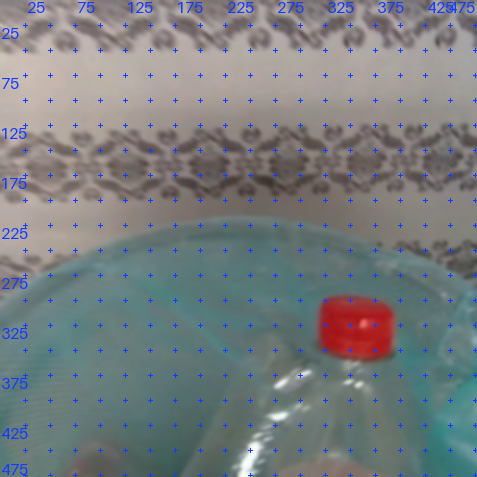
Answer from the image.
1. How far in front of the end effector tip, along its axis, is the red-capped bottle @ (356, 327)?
The approach-axis offset between the TCP and the red-capped bottle @ (356, 327) is 101mm.
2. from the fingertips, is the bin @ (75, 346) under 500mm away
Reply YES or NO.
YES
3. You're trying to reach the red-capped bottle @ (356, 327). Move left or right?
For alignment with the red-capped bottle @ (356, 327), the direction of travel is right.
